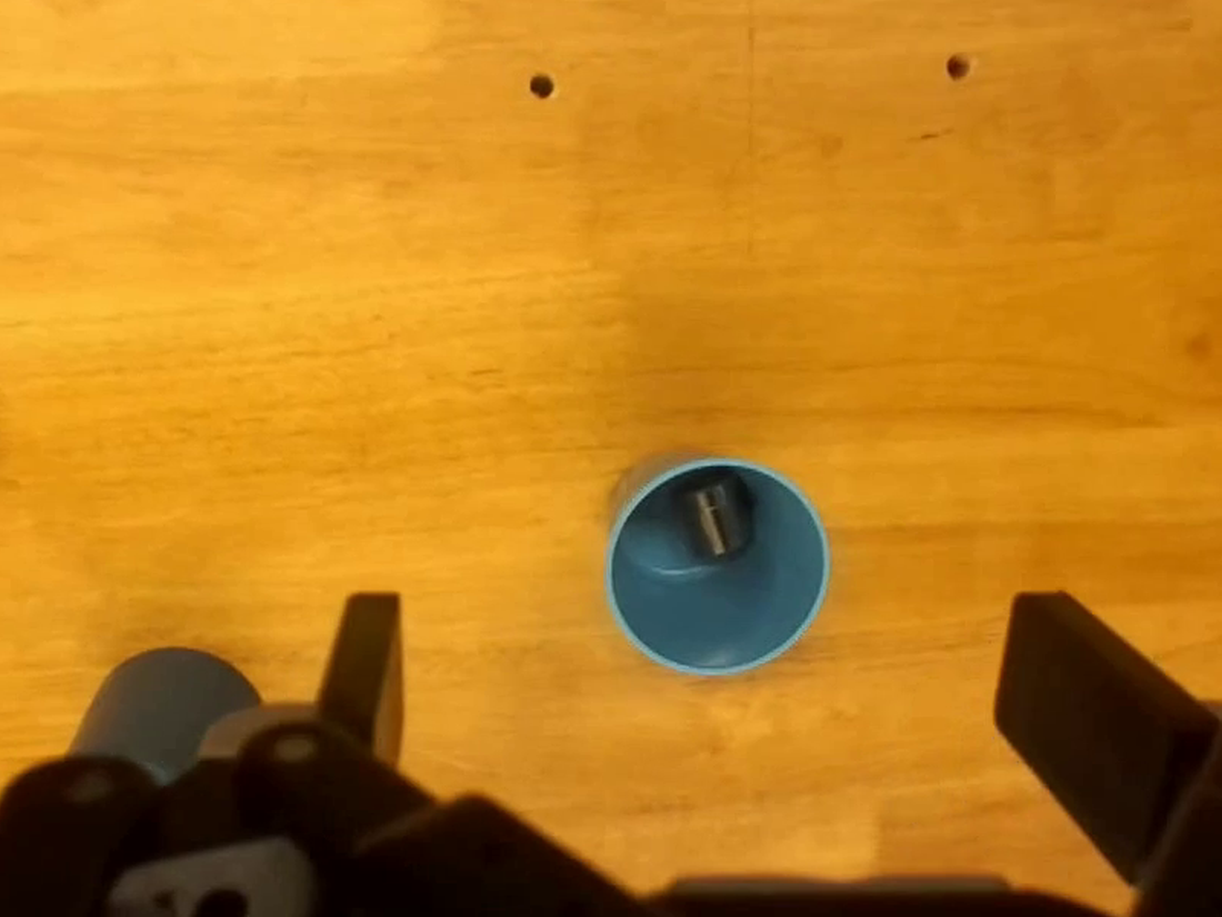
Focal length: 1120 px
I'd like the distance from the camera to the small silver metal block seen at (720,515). 0.449 m
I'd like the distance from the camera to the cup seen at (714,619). 0.432 m
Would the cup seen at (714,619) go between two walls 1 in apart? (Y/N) N
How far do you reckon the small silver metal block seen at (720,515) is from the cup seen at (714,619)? 0.044 m
